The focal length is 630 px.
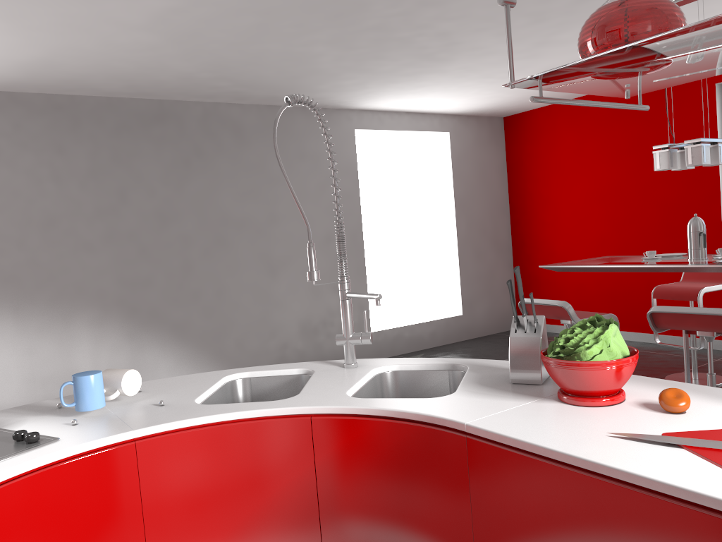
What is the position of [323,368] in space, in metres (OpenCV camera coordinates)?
(-0.13, 0.34, 2.15)

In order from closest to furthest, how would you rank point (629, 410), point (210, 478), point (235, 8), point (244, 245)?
1. point (629, 410)
2. point (210, 478)
3. point (235, 8)
4. point (244, 245)

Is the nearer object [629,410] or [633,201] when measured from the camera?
[629,410]

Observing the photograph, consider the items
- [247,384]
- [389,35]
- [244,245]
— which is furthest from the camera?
[244,245]

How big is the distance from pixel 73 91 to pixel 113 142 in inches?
18.9

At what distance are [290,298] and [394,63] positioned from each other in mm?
2405

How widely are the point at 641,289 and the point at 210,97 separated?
457cm

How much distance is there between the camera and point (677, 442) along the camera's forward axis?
3.89 feet

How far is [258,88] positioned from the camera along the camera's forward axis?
5197 millimetres

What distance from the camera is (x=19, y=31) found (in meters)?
3.46

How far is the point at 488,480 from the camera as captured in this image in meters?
1.39

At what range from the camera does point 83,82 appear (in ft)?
15.1

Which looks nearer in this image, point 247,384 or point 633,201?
point 247,384

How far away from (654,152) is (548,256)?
3.40 m

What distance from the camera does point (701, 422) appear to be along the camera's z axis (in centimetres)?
131

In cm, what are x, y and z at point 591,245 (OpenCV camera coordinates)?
(250, -27, 678)

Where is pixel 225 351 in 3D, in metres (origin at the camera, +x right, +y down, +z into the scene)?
(-1.22, 0.72, 5.63)

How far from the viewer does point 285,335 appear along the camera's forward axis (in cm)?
596

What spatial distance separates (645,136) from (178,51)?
14.8 ft

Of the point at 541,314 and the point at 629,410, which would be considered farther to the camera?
the point at 541,314

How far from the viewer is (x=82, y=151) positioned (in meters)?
4.95

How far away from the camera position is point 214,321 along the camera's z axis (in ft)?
18.3

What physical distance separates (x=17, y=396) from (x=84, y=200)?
1.57 metres
